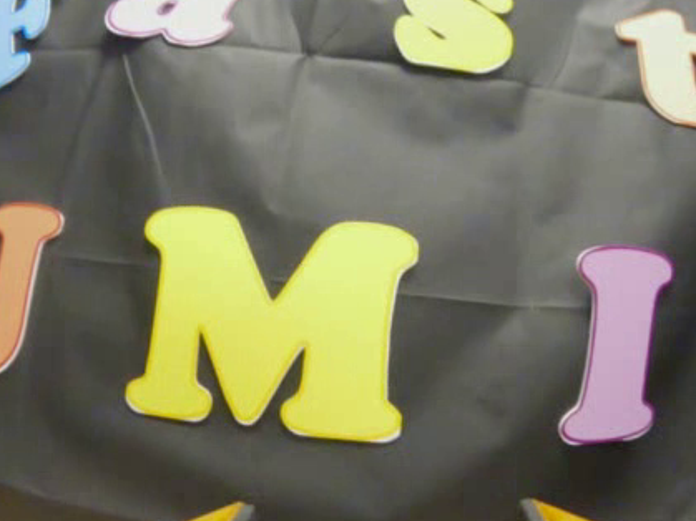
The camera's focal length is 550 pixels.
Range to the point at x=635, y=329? The camera is 64.8 centimetres from the point at x=635, y=329.
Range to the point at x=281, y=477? The camera is 58.5 centimetres from the point at x=281, y=477.
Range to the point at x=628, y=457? The camera is 62.8 centimetres from the point at x=628, y=457.
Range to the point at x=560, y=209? The camera is 69.3 centimetres from the point at x=560, y=209.
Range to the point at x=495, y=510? The camera is 60.1 centimetres from the point at x=495, y=510.
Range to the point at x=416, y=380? The camera is 62.1 centimetres from the point at x=416, y=380.
